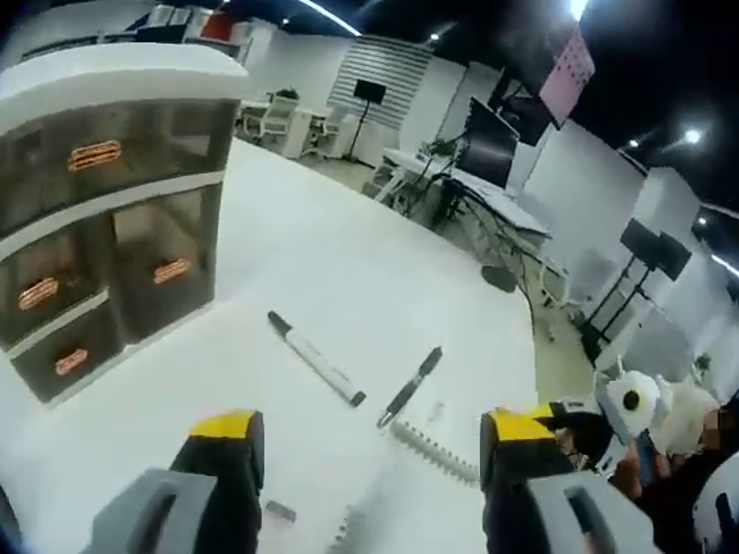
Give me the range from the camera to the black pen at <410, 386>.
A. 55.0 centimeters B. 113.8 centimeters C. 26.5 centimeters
C
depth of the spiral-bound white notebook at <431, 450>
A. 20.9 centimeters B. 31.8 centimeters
A
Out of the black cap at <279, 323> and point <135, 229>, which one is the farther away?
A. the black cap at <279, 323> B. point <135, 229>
A
